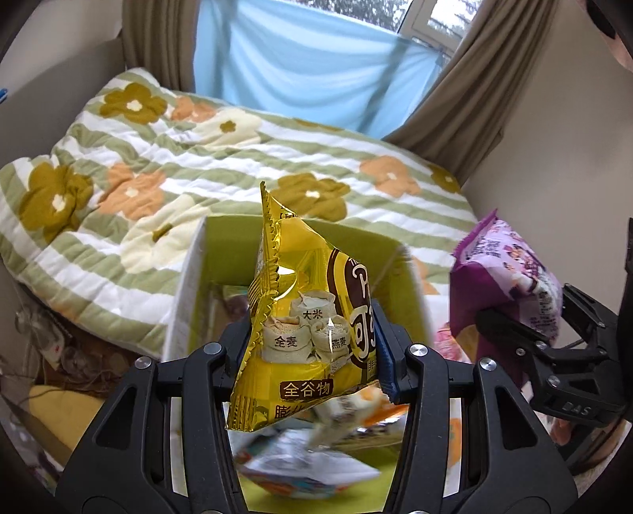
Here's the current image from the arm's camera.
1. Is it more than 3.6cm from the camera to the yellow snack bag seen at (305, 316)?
Yep.
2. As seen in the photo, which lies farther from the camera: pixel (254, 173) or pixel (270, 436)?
Pixel (254, 173).
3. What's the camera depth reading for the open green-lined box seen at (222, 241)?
25.9cm.
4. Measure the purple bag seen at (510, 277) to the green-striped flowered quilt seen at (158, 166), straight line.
89.2cm.
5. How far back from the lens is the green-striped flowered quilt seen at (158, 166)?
66.8cm.
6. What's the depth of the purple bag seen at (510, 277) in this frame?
10.6cm.
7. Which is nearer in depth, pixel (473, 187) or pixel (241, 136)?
Pixel (241, 136).
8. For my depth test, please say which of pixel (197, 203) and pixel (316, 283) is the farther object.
Pixel (197, 203).
